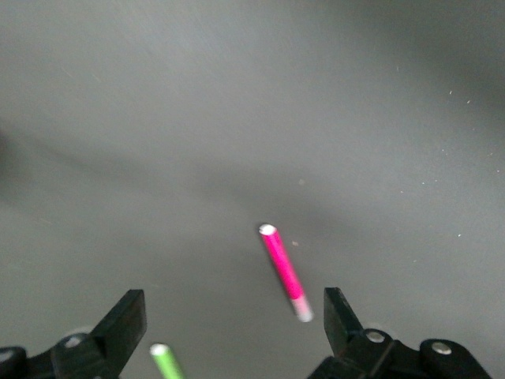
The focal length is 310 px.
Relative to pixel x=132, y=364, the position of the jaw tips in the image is higher.
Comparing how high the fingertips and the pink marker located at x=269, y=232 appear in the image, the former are lower.
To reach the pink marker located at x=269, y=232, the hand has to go right.
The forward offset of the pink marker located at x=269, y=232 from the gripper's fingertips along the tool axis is 17.2cm.
